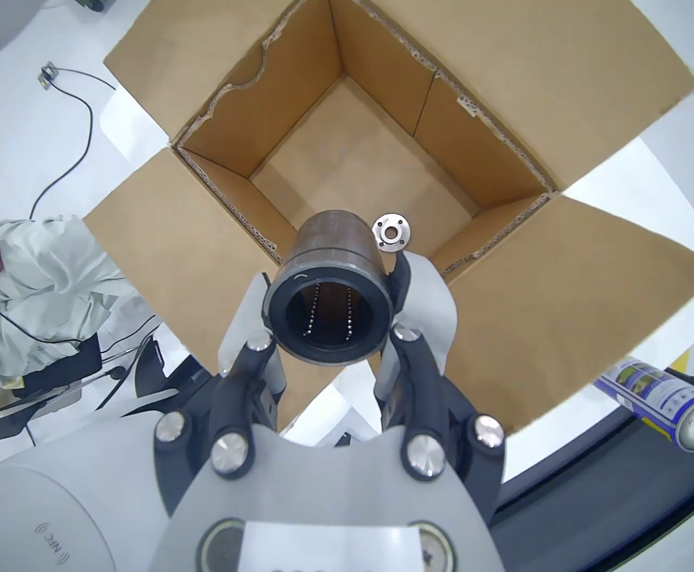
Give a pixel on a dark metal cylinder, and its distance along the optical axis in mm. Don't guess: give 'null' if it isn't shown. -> (331, 238), 108 mm
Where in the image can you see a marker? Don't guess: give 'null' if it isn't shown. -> null
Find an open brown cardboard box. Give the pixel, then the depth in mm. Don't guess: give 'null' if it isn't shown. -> (466, 130), 249 mm
